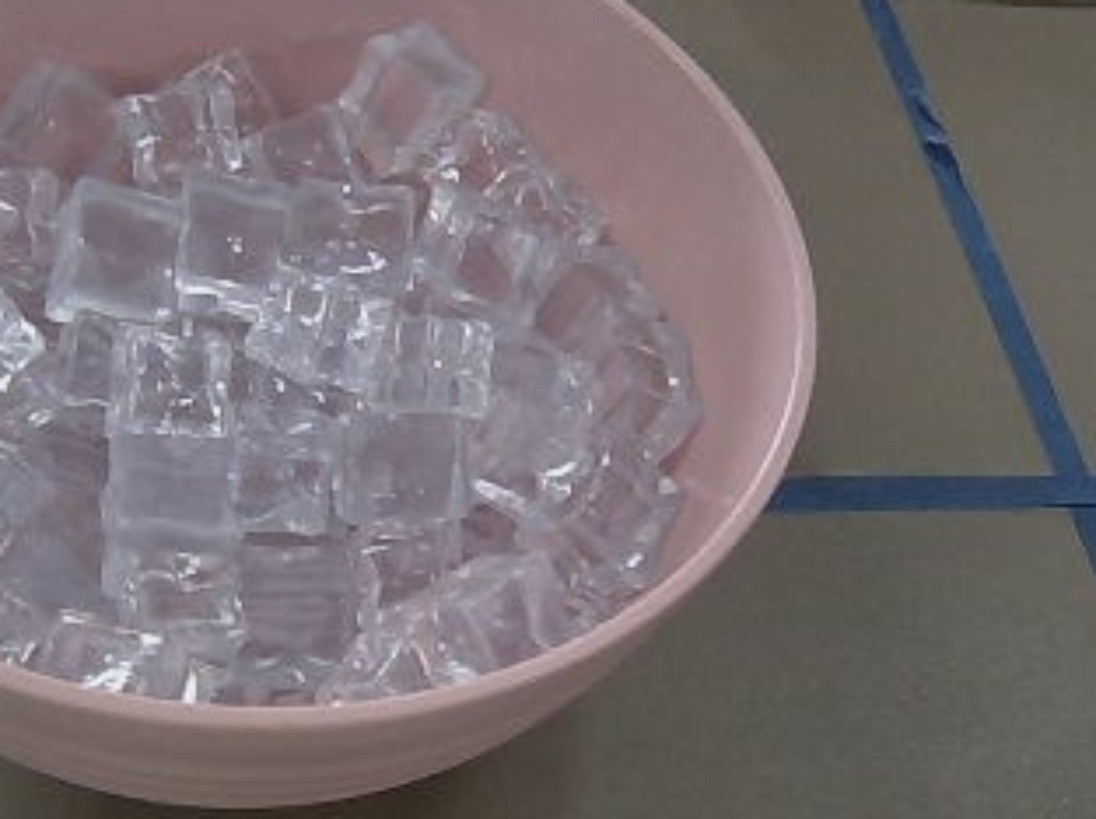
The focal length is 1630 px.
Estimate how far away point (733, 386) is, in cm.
30.9
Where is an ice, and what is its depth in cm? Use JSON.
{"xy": [411, 85], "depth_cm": 34.0}
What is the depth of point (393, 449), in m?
0.300
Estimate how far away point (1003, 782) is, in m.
0.360
